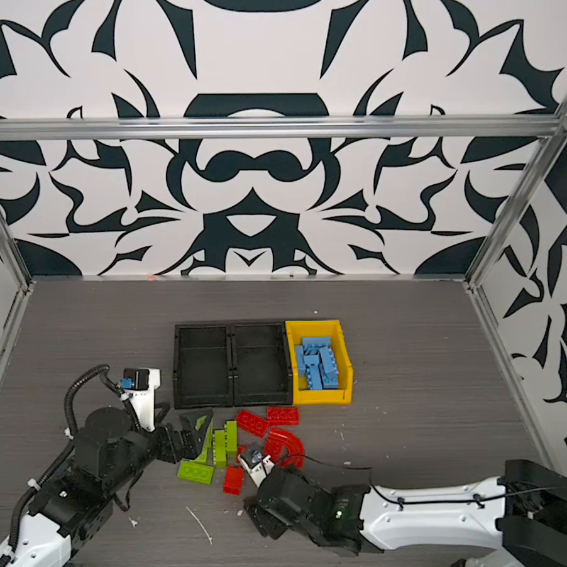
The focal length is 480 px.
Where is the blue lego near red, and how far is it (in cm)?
(327, 361), 101.6 cm
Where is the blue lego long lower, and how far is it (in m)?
(308, 361), 1.029 m
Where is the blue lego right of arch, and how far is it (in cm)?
(329, 378), 102.4 cm
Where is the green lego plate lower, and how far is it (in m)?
(191, 471), 0.907 m
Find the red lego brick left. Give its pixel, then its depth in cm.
(247, 421), 96.2 cm
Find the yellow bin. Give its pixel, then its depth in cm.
(302, 395), 97.8 cm
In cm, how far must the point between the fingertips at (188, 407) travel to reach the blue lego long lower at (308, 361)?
34.4
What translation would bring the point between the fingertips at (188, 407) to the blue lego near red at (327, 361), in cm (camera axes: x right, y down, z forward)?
27.6, -6.2, 22.6
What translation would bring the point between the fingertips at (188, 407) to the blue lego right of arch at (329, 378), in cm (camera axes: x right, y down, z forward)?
28.3, -2.4, 23.5
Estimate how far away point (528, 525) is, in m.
0.445
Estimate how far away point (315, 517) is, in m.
0.644
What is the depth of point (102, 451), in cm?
58.0
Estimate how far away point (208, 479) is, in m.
0.897
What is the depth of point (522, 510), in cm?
48.6
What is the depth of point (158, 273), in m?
1.274
